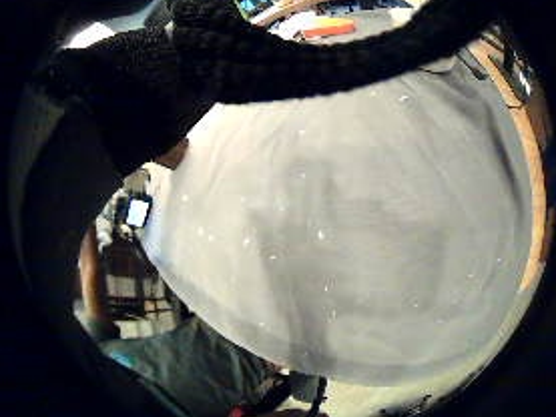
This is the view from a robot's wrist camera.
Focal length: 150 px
How far is the spot at pixel (243,295) from where the picture was taken, in cm?
24
Given 6 centimeters, is the spot at pixel (402,253) nearer the camera than that?
no
Say how far the spot at pixel (402,253) is from the spot at pixel (304,293). Use cm.
14
What distance is the spot at pixel (364,221) from the camera at, in cm?
19
Which of the spot at pixel (304,293) and the spot at pixel (143,227) is the camera farther from?
spot at pixel (143,227)
How far into the scene is the spot at pixel (400,199), counting from the camera, in cm?
17
How far do you reckon the spot at pixel (143,227) is from the spot at pixel (364,221), in cm?
69
Depth reading at the spot at pixel (310,269), in cm?
20
